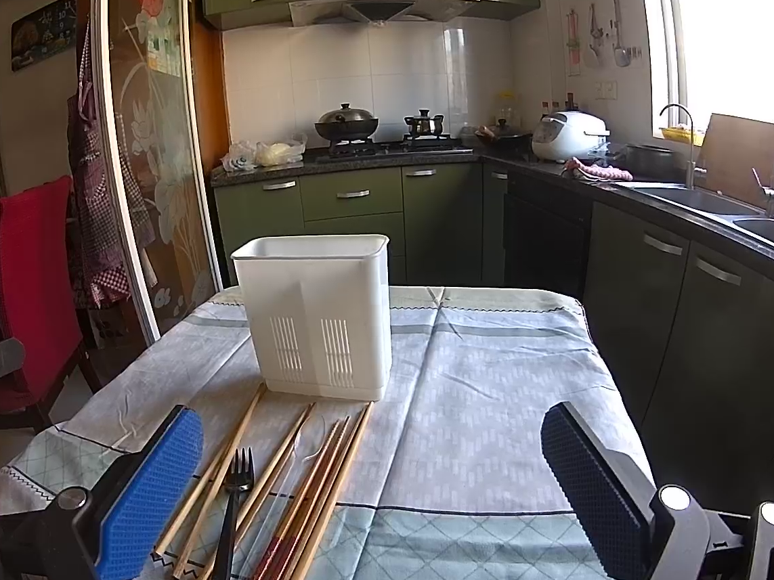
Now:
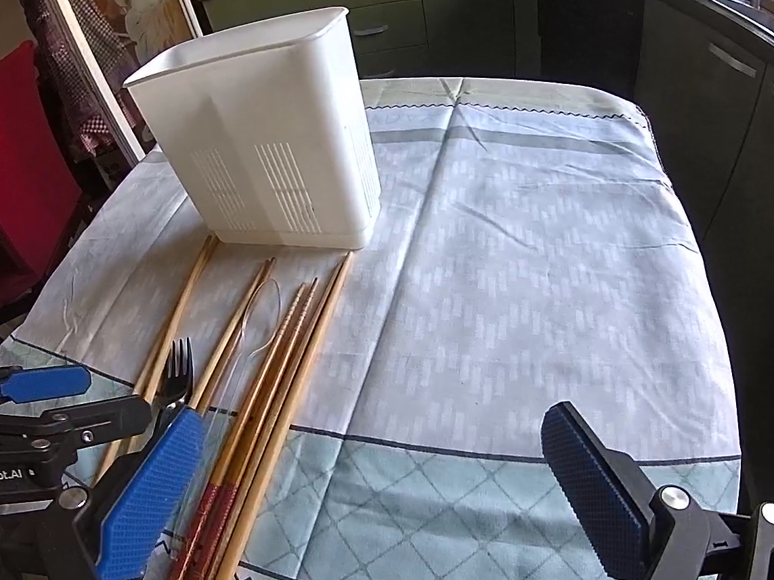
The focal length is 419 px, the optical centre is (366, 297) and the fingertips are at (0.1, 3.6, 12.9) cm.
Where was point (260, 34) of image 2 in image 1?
[326, 244]
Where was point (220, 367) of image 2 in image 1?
[278, 468]
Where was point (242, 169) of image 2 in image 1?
[307, 335]
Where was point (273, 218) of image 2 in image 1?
[319, 374]
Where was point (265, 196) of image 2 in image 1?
[318, 357]
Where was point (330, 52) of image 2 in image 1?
[382, 268]
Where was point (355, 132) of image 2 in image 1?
[385, 320]
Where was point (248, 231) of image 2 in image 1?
[296, 382]
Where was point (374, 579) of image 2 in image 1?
out of view
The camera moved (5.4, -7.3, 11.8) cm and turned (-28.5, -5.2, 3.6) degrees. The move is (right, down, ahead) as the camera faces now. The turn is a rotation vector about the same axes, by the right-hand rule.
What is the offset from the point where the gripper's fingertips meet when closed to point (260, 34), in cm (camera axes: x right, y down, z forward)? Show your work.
In image 1: (326, 244)
Lens distortion: too large to triangulate
Depth: about 22.2 cm
Right of the camera: about -6.8 cm
Down from the camera: about -16.7 cm
Offset = (right, down, depth) - fingertips = (-6.8, -16.7, 22.2) - (0.1, 3.6, 12.9) = (-6.9, -20.3, 9.3) cm
Between the fingers? no
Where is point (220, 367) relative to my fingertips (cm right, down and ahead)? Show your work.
In image 1: (278, 468)
Lens distortion: too large to triangulate
Depth: about 25.3 cm
Right of the camera: about -9.3 cm
Down from the camera: about 4.5 cm
Offset = (right, down, depth) - fingertips = (-9.3, 4.5, 25.3) - (0.1, 3.6, 12.9) = (-9.4, 0.9, 12.4) cm
Between the fingers? no
